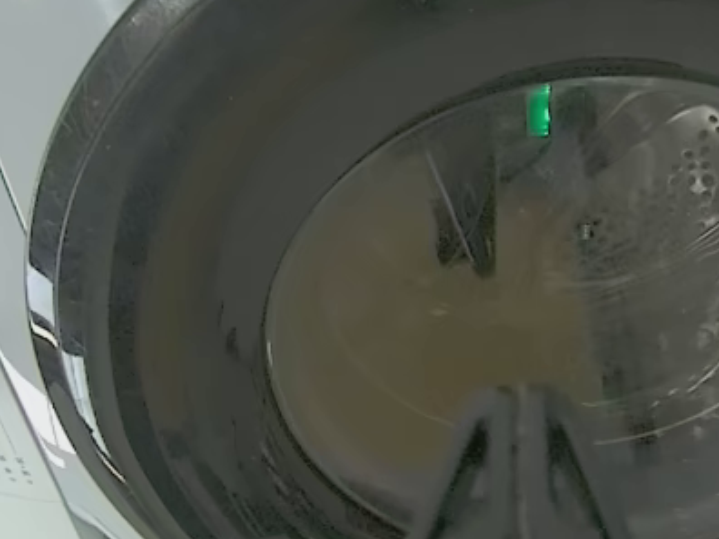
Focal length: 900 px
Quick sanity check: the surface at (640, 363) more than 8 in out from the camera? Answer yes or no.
yes
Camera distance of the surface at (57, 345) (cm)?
39.9 cm
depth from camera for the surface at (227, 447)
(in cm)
43.6 cm
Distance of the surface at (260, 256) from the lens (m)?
0.379 m
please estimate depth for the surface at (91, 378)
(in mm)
405 mm
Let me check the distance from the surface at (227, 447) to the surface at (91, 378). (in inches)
2.8 in
